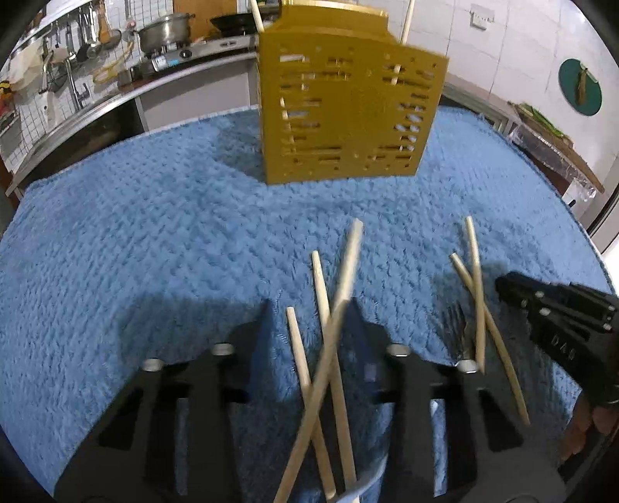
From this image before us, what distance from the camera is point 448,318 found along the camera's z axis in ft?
0.435

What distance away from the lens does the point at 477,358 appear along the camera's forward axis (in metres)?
0.112

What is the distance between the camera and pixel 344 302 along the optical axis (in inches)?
5.24

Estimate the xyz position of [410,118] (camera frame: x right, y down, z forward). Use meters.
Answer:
(0.087, -0.111, 0.172)

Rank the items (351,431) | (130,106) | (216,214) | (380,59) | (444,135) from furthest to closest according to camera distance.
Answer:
1. (130,106)
2. (444,135)
3. (216,214)
4. (380,59)
5. (351,431)

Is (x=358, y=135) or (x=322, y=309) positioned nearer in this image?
(x=322, y=309)

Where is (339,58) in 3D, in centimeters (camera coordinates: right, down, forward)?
(2.1, -12.6, 12.3)

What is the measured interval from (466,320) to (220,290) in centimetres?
16.3

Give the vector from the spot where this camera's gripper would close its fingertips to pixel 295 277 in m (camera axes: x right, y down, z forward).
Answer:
(-0.008, -0.016, 0.017)

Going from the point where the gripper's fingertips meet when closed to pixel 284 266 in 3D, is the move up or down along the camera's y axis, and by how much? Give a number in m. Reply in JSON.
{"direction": "up", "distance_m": 0.022}

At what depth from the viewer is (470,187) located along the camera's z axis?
0.738 ft

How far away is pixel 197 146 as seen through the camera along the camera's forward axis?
0.792 feet

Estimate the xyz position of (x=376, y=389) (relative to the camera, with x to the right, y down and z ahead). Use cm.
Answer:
(2.1, 4.4, 6.2)

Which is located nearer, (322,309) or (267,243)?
(322,309)

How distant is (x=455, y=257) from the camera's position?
0.527ft

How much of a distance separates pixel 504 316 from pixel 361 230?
0.135m

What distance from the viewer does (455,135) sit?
317 millimetres

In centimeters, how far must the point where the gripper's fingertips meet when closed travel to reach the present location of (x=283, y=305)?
1.5

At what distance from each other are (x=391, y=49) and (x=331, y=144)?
0.093 metres

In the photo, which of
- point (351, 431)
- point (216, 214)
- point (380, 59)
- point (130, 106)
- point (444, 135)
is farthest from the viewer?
point (130, 106)

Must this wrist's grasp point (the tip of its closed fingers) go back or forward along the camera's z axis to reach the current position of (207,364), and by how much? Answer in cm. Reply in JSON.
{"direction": "back", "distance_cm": 6.2}

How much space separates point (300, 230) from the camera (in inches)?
6.69

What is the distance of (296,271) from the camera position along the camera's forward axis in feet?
0.492

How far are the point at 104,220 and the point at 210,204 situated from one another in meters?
0.120

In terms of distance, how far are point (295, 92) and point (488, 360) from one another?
0.225 metres

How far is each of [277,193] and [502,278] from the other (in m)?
0.198

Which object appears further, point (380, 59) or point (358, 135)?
point (358, 135)
